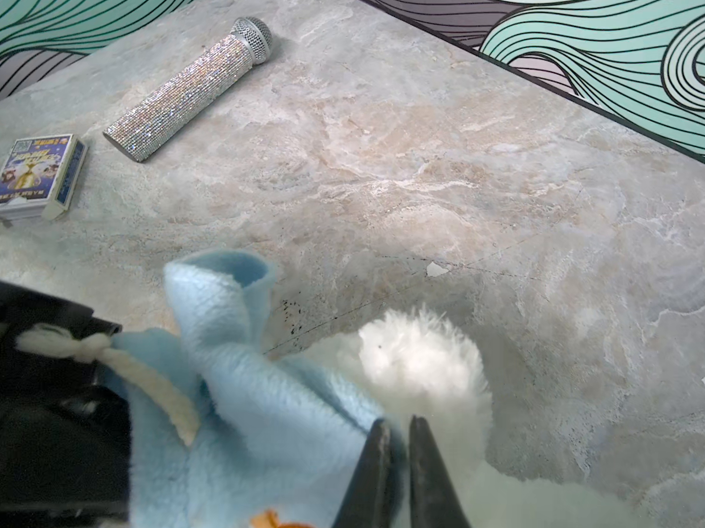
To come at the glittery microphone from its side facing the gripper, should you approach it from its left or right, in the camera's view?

right

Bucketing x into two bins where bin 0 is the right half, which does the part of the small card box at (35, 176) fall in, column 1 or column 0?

column 1

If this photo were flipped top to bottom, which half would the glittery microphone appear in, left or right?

left

